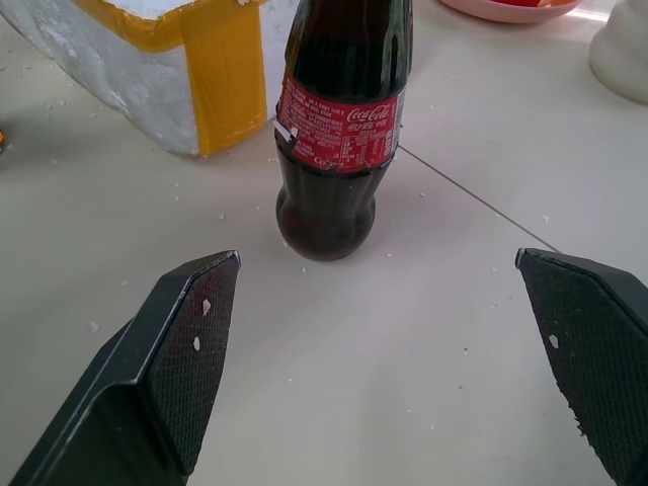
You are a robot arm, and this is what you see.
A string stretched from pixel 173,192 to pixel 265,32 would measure 0.111 m.
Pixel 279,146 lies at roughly 0.180 m from the camera.
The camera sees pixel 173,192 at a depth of 0.255 m.
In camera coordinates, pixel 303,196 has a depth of 0.198 m.
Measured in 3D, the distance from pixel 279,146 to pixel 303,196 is 0.029 m.
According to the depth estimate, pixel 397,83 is 0.153 m from the camera.
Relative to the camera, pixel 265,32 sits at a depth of 0.225 m.
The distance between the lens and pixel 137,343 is 0.061 m.
